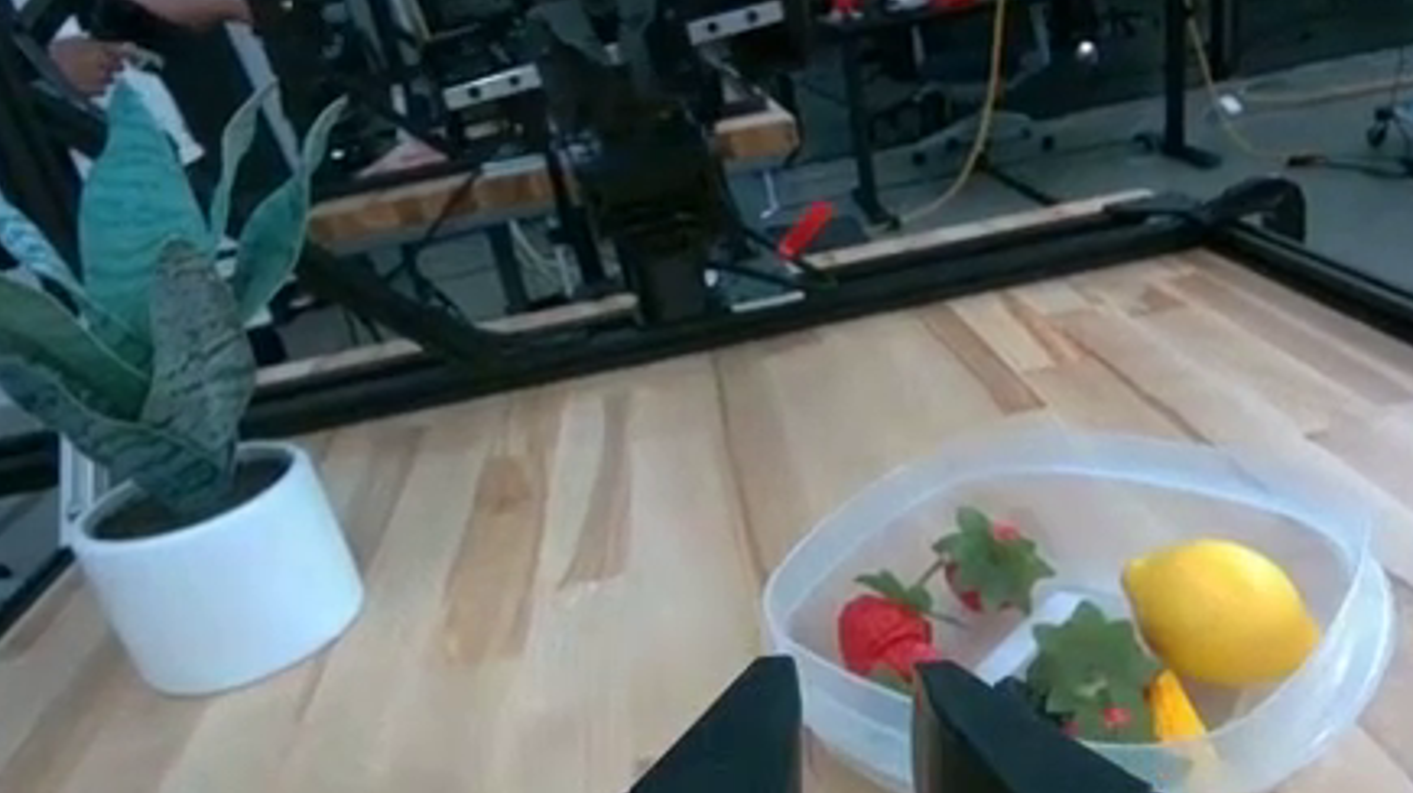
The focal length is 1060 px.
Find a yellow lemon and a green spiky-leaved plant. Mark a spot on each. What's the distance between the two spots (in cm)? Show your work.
Yellow lemon: pixel (1229, 628), depth ~ 30.7 cm
Green spiky-leaved plant: pixel (112, 349), depth ~ 40.9 cm
Difference in the image plane ~ 40.4 cm
Depth difference = 40.9 - 30.7 = 10.2 cm
Total distance = sqrt(difference in the image plane**2 + depth difference**2) = sqrt(40.4**2 + 10.2**2) = 41.7 cm
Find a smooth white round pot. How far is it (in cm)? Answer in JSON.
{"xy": [225, 593], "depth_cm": 42.4}
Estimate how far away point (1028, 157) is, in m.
4.152
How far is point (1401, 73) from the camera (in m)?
4.302
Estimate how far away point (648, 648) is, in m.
0.414
